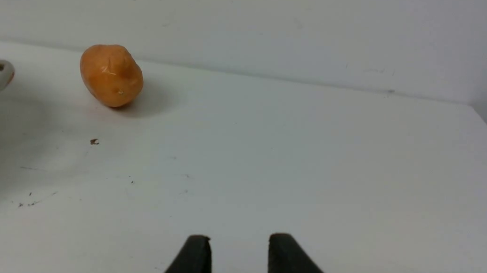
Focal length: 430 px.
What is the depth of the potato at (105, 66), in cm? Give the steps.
Physical span ≈ 7.4 cm
Edges: (91, 46), (130, 101)
Span in the image = √((130 − 91)² + (101 − 46)²) = 67 px
Depth = focal length × physical span ÷ span in the image = 430 × 7.4 ÷ 67 = 47.5 cm
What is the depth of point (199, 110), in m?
0.498
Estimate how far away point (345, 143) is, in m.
0.472
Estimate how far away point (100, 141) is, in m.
0.425
